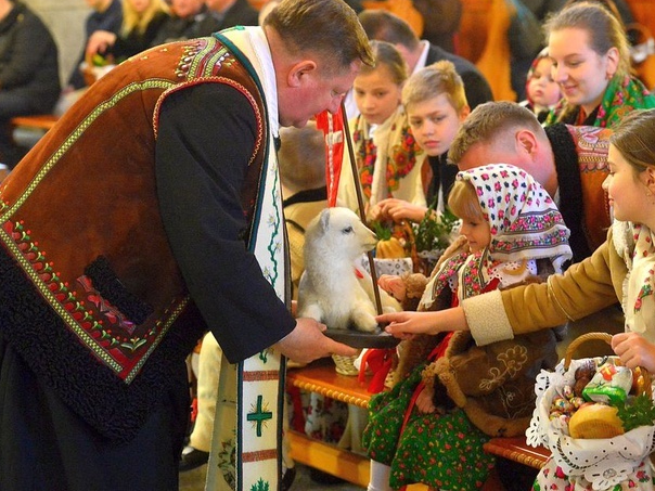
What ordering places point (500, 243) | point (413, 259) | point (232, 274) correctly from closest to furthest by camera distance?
1. point (232, 274)
2. point (500, 243)
3. point (413, 259)

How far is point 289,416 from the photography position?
4.05 metres

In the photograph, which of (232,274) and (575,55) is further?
(575,55)

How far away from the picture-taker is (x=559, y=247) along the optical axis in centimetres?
309

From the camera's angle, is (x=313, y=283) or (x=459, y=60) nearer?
(x=313, y=283)

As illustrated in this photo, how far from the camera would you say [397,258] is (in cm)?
360

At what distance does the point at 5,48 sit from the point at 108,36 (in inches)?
40.3

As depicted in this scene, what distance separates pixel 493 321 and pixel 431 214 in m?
0.75

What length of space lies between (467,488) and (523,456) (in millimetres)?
172

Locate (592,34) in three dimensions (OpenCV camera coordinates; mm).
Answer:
(948, -756, 4101)

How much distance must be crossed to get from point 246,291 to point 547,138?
1.32 m

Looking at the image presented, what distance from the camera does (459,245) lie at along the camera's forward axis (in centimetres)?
332

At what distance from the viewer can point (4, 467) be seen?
106 inches

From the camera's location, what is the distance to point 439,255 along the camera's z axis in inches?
142

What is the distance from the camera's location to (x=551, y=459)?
2698 mm

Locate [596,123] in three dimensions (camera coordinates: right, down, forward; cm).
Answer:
(96, -44, 408)

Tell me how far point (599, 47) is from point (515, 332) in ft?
4.96

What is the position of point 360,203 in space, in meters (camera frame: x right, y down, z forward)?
(0.09, -0.11, 3.05)

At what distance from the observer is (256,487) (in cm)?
284

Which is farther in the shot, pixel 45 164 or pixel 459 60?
pixel 459 60

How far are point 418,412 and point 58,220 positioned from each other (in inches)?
44.2

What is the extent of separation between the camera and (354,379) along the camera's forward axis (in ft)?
11.8

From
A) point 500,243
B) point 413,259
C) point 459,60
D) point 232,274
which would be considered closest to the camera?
point 232,274
